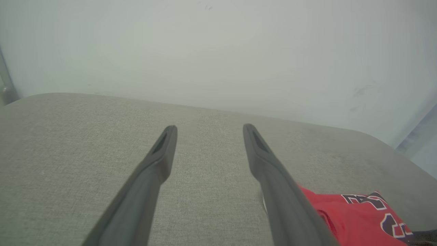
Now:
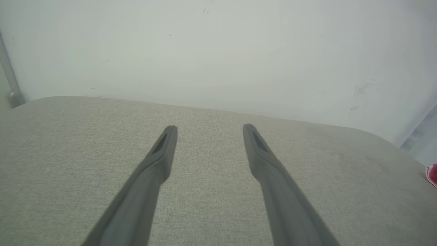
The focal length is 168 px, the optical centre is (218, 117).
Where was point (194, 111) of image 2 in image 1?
[194, 110]
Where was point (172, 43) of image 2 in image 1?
[172, 40]
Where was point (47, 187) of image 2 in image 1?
[42, 192]
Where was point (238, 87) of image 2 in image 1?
[238, 86]
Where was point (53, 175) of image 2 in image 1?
[49, 179]
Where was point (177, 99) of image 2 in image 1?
[176, 98]
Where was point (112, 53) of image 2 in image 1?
[110, 49]
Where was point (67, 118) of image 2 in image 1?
[63, 117]
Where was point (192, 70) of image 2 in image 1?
[192, 68]
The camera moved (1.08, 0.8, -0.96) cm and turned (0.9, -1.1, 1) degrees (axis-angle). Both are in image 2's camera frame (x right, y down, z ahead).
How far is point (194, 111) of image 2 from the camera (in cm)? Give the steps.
Same point in image 1: (194, 110)
Lens distortion: small
With the camera's turn undone = (194, 110) rotated by (-0.9, 1.1, -1) degrees = (197, 113)
Disparity in x = 197 - 194 = 3 px, too small to triangulate
Depth: about 45.4 cm
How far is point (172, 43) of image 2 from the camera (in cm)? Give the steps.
Same point in image 1: (172, 40)
Lens distortion: small
With the camera's turn undone = (172, 40) rotated by (-0.9, 1.1, -1) degrees = (174, 44)
Disparity in x = 174 - 172 = 2 px, too small to triangulate
Depth: about 56.3 cm
